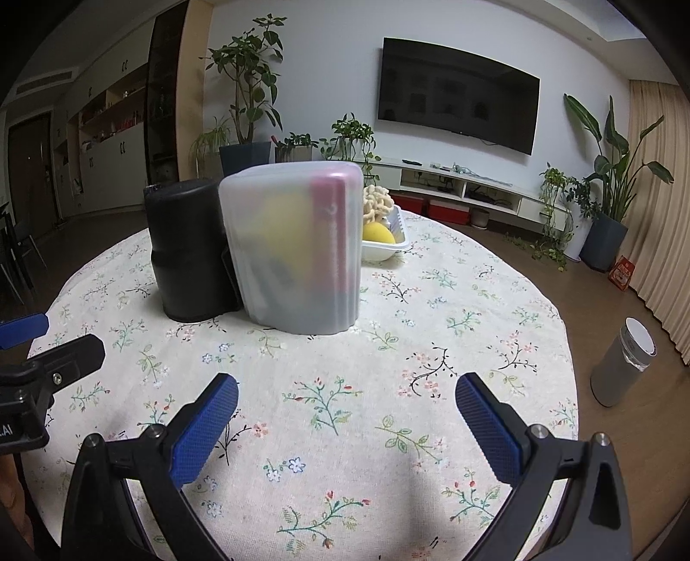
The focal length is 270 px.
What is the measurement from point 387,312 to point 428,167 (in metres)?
1.852

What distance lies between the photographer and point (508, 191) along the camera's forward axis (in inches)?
62.65

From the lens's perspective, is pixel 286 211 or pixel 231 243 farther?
pixel 231 243

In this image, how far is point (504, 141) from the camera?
1590mm

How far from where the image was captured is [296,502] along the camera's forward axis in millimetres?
106

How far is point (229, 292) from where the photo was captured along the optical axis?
222 millimetres

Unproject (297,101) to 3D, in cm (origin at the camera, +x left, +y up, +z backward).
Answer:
(39.7, 162.6, -169.1)

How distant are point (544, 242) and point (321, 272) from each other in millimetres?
2418

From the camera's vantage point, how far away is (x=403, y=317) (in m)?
0.238

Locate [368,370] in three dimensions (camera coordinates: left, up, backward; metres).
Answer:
(-0.016, -0.051, -0.186)

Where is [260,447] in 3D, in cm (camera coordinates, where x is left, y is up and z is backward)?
(5.0, -8.6, -13.1)

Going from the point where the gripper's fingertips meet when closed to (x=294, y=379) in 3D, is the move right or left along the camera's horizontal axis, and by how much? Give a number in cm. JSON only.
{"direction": "left", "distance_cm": 3.7}

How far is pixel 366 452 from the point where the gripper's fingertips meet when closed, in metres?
0.052

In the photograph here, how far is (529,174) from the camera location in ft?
5.566

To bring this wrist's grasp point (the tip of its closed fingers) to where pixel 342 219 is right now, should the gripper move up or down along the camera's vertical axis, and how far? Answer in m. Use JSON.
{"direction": "up", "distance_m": 0.089}

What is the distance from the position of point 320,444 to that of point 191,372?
10.8cm

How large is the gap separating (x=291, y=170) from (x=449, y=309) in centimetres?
19.3

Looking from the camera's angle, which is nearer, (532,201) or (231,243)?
(231,243)

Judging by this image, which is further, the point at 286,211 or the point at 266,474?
the point at 286,211

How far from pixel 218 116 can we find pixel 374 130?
1452mm

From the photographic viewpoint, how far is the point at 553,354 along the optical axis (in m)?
0.199

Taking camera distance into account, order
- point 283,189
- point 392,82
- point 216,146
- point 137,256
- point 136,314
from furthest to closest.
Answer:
point 216,146 → point 392,82 → point 137,256 → point 136,314 → point 283,189

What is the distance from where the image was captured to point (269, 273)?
0.186 meters

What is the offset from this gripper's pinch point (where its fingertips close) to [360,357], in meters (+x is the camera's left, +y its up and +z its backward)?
(-0.009, -0.006, -0.067)

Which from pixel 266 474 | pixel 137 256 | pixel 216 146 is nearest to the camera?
pixel 266 474

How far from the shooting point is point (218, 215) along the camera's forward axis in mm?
197

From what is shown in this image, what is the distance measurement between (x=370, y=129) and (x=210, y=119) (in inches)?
60.46
